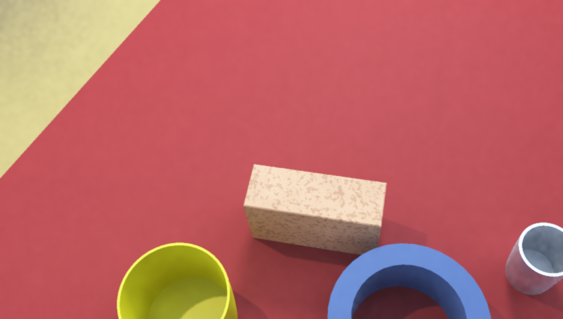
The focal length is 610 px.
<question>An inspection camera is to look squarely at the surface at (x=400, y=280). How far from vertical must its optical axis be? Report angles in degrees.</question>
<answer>90</answer>
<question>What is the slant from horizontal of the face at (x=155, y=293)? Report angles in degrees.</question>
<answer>84</answer>
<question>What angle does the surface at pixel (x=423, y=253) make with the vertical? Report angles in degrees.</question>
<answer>90</answer>
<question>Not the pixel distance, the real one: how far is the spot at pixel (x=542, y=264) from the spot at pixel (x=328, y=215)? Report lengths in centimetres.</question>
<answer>17.0</answer>
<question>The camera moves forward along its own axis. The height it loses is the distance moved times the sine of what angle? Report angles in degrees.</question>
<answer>60</answer>
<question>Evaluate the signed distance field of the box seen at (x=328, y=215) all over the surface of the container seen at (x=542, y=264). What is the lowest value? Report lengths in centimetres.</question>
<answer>9.5</answer>
